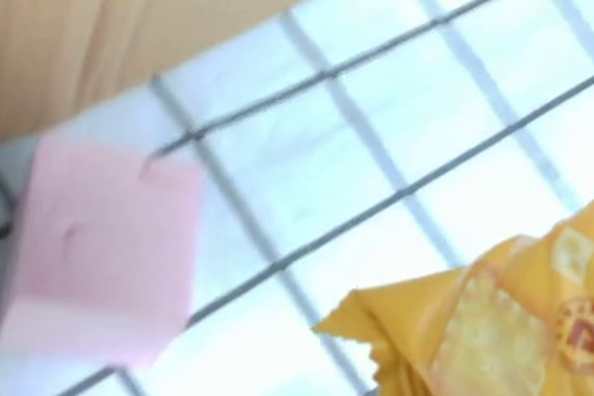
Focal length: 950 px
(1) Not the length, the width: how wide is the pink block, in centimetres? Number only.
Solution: 3.7
